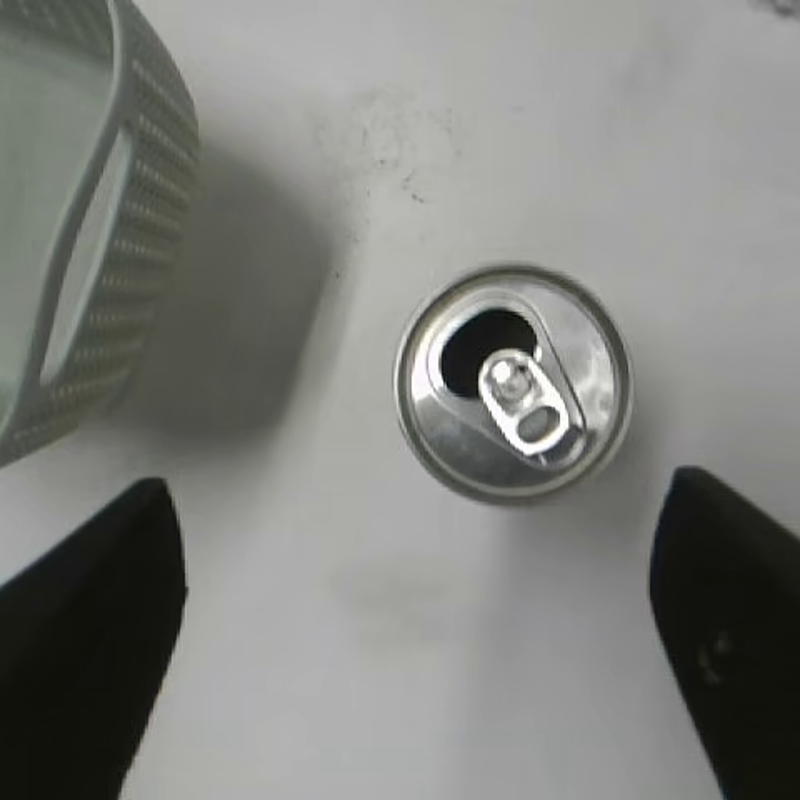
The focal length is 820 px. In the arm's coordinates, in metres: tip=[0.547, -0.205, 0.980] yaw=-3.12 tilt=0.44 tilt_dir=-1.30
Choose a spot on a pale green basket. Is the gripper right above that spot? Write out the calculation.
Pale green basket: at (45, 132)
Where the gripper would land: (442, 495)
Error right in the picture ≈ -0.151 m
Error up in the picture ≈ 0.112 m
Picture right, in the arm's axes = (cos(yaw), sin(yaw)) = (cos(-3.12), sin(-3.12)) = (-1.000, -0.022)
Picture up, in the arm's axes = (-sin(yaw), cos(yaw)) = (0.022, -1.000)
Move = error right * picture right + error up * picture up = -0.151 * (-1.000, -0.022) + 0.112 * (0.022, -1.000) = (0.153, -0.109) m
Target = tip + move = (0.547, -0.205) + (0.153, -0.109) = (0.700, -0.314) m
Length of the move = sqrt(0.153^2 + (-0.109)^2) = 0.188 m
Lined up (within 0.02 m)? 0.188 >= 0.02, so no
